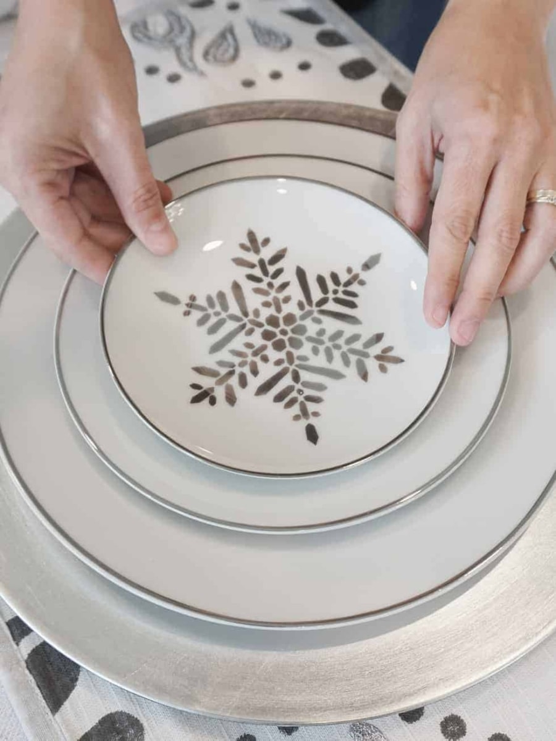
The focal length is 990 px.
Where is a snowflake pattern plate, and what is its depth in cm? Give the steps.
Position in the image: (275, 328)
Edge pixels: (101, 310), (451, 346)
Span in pixels = sqrt((451 - 101)^2 + (346 - 310)^2) = 352 px
Real span ≈ 16.0 cm
Depth = focal length * real span / span in pixels = 990 * 16.0 / 352 = 45.0 cm
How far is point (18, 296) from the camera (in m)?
0.446
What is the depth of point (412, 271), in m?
0.461
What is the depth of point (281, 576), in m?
0.378
